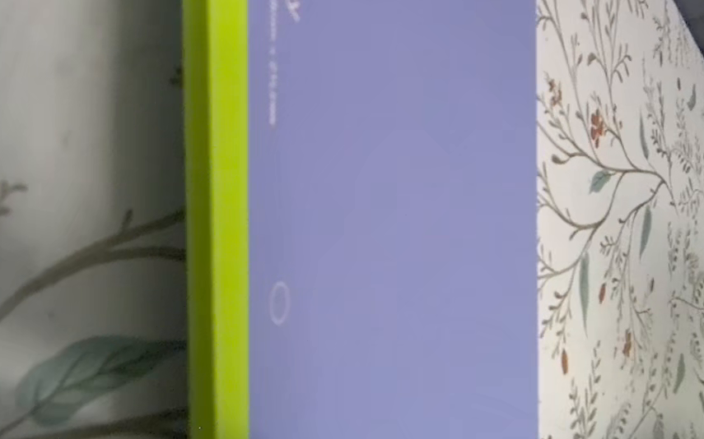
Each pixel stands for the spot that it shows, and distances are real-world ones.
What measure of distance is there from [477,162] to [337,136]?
0.066 metres

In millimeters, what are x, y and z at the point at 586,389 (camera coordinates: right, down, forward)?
(95, 68, 260)

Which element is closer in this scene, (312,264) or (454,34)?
(312,264)

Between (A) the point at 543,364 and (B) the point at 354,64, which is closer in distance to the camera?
(B) the point at 354,64

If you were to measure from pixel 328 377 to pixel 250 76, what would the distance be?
0.187 feet

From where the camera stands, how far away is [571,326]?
24.4cm

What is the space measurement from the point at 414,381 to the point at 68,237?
0.092m

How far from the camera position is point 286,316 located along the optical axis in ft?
0.328

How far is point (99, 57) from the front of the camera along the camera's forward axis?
80mm

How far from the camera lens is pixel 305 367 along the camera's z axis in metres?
0.105

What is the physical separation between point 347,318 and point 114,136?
60 millimetres

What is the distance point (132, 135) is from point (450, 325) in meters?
0.101

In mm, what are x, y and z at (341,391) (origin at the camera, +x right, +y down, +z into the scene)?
(-3, 33, 115)

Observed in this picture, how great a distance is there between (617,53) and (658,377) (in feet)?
0.584

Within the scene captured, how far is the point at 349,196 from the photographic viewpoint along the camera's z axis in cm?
11.8

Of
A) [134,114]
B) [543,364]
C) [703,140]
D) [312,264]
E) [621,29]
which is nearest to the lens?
[134,114]

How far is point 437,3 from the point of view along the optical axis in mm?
151

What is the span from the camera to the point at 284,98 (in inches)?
3.87

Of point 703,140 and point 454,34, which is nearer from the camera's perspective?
point 454,34

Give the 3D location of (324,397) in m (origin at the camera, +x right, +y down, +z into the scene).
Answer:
(-0.006, 0.033, 0.110)

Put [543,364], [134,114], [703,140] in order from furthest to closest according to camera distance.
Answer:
1. [703,140]
2. [543,364]
3. [134,114]

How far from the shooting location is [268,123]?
0.094m

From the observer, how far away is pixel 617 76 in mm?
291
